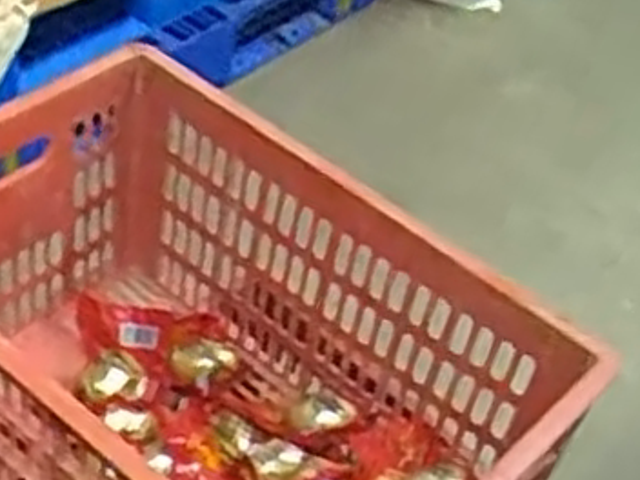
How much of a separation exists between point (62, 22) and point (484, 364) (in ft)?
3.986

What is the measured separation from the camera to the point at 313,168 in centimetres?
87.1

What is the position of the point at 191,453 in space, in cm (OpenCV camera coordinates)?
(-9.9, 16.6, 87.9)

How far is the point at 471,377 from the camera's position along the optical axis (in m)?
0.850

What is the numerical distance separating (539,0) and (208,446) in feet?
6.788

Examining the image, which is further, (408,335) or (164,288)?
(164,288)

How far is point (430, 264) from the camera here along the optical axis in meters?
0.830

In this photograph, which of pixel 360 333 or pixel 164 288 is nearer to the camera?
pixel 360 333

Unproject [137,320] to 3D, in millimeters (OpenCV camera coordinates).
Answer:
(-152, 67, 946)

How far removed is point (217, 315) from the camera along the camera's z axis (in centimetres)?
102.1

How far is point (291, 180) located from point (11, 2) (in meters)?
0.896

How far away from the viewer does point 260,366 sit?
101.0 cm

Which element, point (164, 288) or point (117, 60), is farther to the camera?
point (164, 288)

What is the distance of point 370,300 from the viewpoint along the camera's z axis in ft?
2.878

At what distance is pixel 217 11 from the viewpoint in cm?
212.5

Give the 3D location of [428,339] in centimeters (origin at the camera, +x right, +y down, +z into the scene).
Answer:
(8.0, 7.4, 85.7)

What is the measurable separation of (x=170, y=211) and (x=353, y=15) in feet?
5.288

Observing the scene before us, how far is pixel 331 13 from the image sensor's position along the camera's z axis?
8.156ft

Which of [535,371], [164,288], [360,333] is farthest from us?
[164,288]

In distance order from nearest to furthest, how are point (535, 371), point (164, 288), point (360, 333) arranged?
1. point (535, 371)
2. point (360, 333)
3. point (164, 288)

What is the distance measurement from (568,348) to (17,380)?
365 mm

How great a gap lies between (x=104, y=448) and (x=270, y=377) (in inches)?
14.09

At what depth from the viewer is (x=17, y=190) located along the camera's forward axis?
880 millimetres
